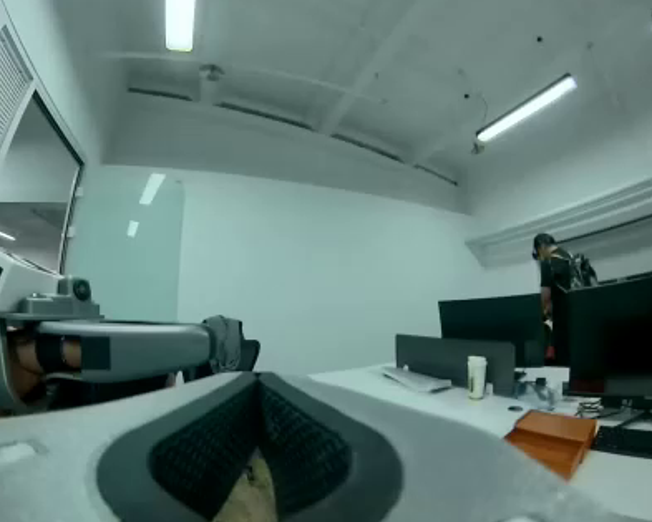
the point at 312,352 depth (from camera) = 240 centimetres.
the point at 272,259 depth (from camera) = 236 centimetres.
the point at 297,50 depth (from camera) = 205 centimetres.
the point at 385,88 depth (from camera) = 262 centimetres.
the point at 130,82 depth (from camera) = 193 centimetres.
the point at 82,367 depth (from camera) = 10 centimetres.
